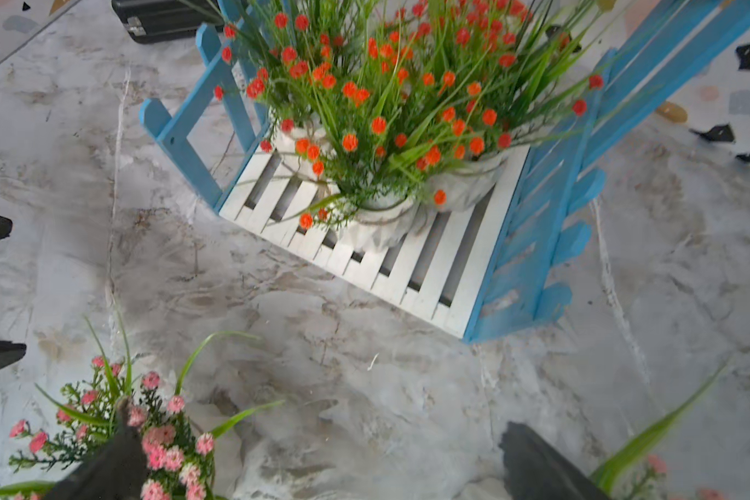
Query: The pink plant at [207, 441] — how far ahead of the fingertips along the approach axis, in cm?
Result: 7.8 cm
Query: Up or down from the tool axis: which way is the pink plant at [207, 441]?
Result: down
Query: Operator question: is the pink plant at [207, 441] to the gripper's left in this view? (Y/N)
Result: Y
